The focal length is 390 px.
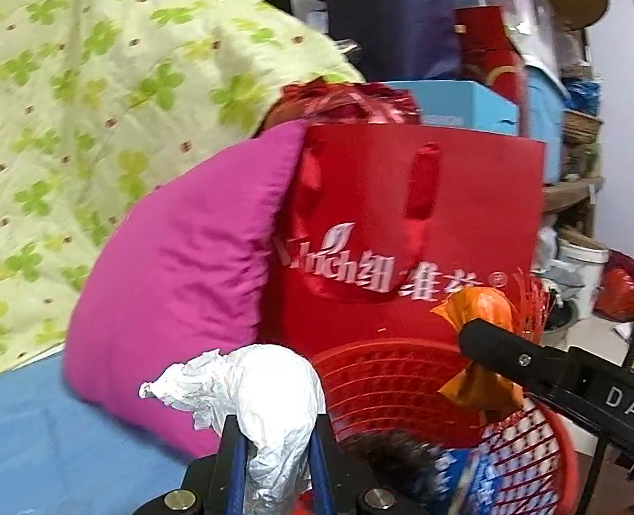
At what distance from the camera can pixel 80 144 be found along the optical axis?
0.721m

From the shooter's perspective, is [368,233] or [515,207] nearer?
[515,207]

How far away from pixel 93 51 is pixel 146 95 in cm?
20.5

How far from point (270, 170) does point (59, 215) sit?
69.6 cm

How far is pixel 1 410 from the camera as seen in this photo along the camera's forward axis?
41.3 centimetres

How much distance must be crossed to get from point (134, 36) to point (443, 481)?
2.825 ft

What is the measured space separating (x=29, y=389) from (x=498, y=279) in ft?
2.208

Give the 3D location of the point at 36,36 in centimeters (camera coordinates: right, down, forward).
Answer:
(-69.5, -64.0, 70.4)

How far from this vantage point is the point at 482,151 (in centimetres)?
32.3

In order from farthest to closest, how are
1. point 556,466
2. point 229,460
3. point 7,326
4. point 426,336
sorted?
point 7,326, point 426,336, point 556,466, point 229,460

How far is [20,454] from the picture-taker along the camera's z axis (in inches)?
13.17

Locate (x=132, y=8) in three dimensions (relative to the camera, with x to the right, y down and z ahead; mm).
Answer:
(-370, -572, 653)

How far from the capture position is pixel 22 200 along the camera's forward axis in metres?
0.747

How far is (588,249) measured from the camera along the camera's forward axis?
1.461 m

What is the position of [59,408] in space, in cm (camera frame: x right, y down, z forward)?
(-36.5, 20.2, 43.0)

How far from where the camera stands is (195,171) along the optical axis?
458 millimetres

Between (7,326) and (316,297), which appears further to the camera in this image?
(7,326)

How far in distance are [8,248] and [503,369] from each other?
3.233 ft

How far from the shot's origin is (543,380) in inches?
4.48

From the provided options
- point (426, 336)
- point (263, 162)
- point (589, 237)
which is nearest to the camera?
point (426, 336)

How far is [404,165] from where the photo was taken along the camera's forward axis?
1.180 feet

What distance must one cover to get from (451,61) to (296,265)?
57.6 centimetres

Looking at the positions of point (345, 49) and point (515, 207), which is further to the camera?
point (345, 49)
